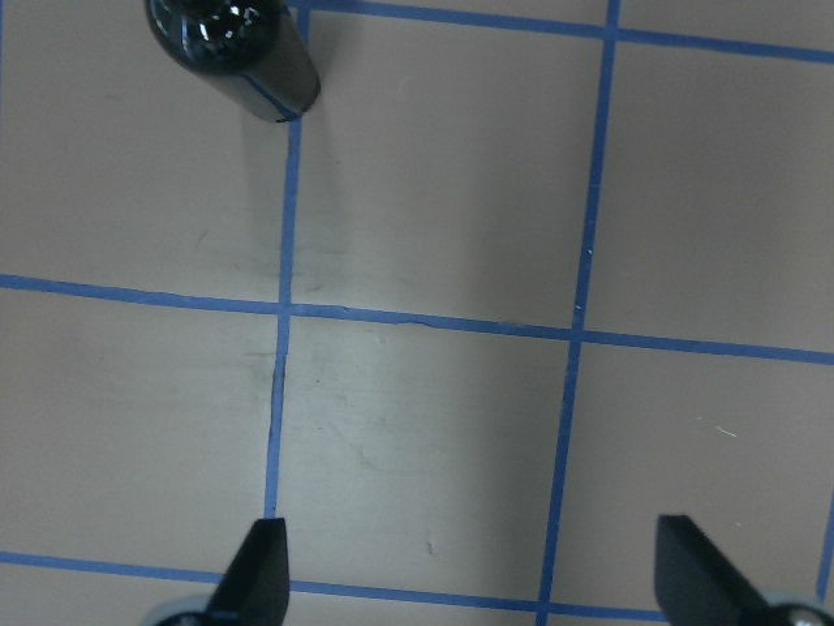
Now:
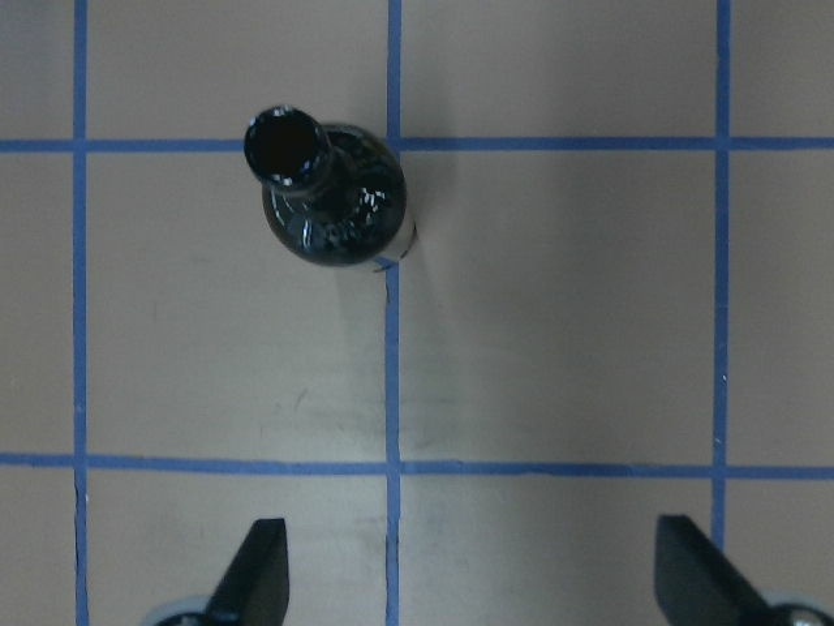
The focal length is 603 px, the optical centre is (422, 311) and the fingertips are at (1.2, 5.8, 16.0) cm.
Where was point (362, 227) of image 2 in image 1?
[236, 38]
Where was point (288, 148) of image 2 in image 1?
out of view
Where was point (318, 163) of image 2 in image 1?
out of view
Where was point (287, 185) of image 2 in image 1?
out of view
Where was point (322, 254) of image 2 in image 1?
[203, 64]
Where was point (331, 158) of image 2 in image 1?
out of view
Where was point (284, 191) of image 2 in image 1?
out of view
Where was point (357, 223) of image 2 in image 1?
[232, 35]
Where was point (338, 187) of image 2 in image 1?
out of view
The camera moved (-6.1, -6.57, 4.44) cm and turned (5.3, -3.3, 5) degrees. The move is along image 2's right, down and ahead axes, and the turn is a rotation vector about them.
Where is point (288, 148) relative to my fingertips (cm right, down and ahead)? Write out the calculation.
In image 1: out of view, so can't triangulate
Depth by eye ≈ 20.2 cm
Right of the camera = (x − centre x) × depth / focal length = (288 − 422) × 20.2 / 603 = -4.5 cm
Down from the camera = (y − centre y) × depth / focal length = (148 − 311) × 20.2 / 603 = -5.5 cm
Offset = (right, down, depth) − fingertips = (-4.5, -5.5, 20.2) − (1.2, 5.8, 16.0) = (-5.7, -11.3, 4.2) cm
If I closed now, would that point be between the fingertips? no
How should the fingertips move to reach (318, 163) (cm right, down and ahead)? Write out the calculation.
In image 1: out of view, so can't triangulate
Depth by eye ≈ 20.4 cm
Right of the camera = (x − centre x) × depth / focal length = (318 − 422) × 20.4 / 603 = -3.5 cm
Down from the camera = (y − centre y) × depth / focal length = (163 − 311) × 20.4 / 603 = -5.0 cm
Offset = (right, down, depth) − fingertips = (-3.5, -5.0, 20.4) − (1.2, 5.8, 16.0) = (-4.7, -10.8, 4.4) cm
If I closed now, would that point be between the fingertips? no
